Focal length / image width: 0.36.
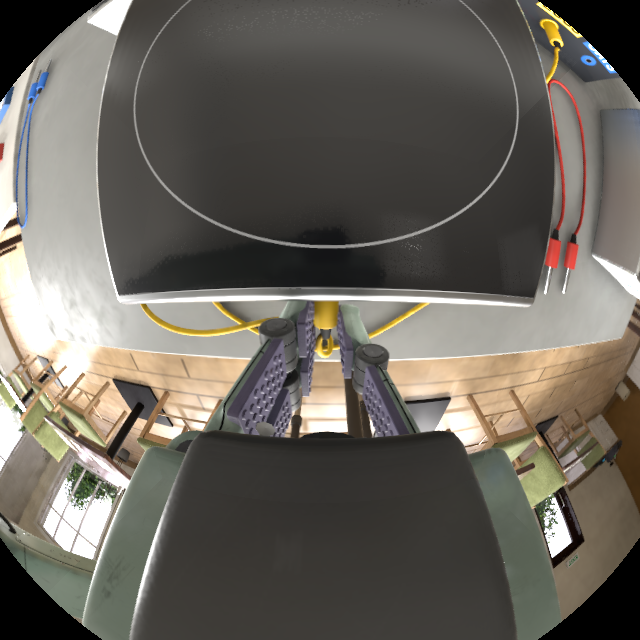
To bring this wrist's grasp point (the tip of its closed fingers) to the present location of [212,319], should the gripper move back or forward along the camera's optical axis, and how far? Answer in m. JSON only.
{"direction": "forward", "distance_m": 0.061}

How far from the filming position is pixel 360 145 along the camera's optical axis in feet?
0.207

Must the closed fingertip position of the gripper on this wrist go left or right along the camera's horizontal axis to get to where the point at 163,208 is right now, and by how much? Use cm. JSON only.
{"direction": "left", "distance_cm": 6.7}

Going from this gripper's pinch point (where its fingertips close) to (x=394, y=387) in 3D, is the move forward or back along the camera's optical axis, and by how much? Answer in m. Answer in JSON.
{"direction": "back", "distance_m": 0.049}

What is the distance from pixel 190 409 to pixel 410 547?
191.8 centimetres

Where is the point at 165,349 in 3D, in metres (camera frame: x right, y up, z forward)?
(-0.167, -0.032, 0.213)

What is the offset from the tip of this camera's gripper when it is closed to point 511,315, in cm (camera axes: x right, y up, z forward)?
(19.4, 1.1, 5.1)

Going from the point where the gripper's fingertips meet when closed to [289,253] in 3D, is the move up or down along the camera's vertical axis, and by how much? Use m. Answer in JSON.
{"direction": "up", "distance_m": 0.031}

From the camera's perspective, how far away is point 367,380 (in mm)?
88

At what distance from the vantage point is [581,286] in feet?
0.521

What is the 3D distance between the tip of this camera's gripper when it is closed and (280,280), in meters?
0.053

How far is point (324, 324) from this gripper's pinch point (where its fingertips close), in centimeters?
0.6

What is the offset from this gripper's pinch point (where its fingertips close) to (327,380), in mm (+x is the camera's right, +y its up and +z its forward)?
(39, -336, 1159)

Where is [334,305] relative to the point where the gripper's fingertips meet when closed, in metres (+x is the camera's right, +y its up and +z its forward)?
(0.005, 0.015, 0.001)

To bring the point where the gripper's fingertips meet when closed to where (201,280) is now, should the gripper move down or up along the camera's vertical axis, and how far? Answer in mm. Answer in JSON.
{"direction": "up", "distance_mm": 23}

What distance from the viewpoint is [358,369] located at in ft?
0.317

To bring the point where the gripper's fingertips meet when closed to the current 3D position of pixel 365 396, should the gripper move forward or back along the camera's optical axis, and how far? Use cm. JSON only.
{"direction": "back", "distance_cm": 4.1}

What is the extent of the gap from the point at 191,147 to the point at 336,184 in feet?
0.191

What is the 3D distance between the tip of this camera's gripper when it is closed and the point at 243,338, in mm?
101

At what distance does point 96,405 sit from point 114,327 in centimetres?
275.3
